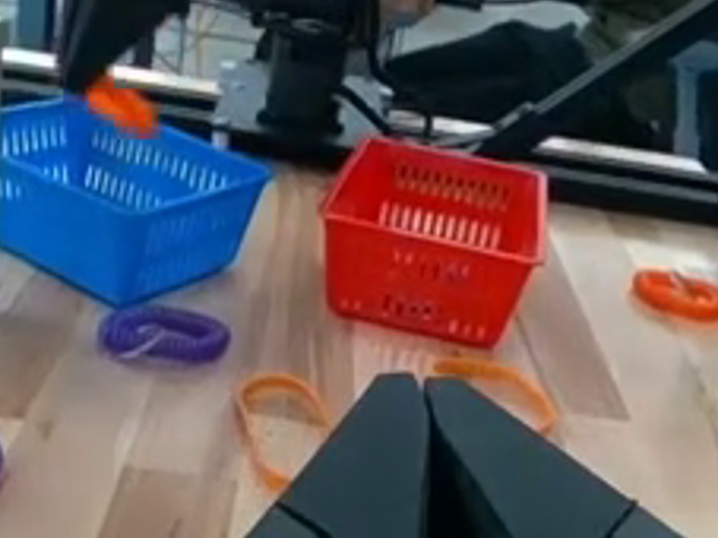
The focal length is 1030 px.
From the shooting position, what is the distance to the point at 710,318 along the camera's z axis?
2.013ft

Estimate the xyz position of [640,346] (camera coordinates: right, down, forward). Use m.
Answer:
(0.151, 0.042, 0.560)

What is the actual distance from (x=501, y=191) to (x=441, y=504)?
22.32 inches

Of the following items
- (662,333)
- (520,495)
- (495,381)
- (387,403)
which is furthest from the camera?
(662,333)

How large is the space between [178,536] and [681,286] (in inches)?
15.47

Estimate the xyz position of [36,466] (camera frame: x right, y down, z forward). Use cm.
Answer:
(-12.1, 7.4, 37.9)

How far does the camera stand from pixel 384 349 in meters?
0.507

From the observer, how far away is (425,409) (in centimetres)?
9.7

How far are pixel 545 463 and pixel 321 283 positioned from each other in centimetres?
48.4

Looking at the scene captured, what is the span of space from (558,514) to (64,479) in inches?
13.03

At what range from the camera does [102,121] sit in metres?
0.614

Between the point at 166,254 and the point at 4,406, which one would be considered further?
the point at 166,254

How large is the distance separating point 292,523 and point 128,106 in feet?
1.832

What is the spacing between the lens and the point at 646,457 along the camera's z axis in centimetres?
45.6

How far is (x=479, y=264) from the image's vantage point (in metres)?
0.505

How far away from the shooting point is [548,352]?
1.753 feet

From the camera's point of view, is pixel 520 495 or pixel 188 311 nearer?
pixel 520 495

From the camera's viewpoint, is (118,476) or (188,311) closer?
(118,476)

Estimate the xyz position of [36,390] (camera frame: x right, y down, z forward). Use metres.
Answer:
(-0.135, 0.051, 0.425)

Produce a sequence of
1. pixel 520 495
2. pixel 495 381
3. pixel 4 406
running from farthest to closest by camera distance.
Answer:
1. pixel 495 381
2. pixel 4 406
3. pixel 520 495

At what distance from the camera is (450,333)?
0.530 meters

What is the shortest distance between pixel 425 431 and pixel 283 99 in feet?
2.190

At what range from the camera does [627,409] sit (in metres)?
0.493
